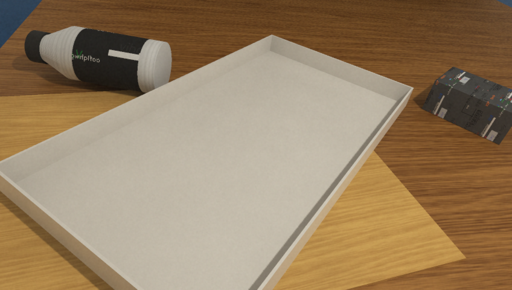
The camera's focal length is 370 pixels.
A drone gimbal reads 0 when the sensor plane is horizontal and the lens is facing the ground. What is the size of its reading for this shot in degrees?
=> around 52 degrees
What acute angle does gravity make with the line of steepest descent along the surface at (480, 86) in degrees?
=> around 90 degrees
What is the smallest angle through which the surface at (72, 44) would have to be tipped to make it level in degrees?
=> around 44 degrees
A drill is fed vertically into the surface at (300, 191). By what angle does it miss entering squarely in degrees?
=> around 0 degrees
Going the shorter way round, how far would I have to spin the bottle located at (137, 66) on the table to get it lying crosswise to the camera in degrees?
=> around 8 degrees
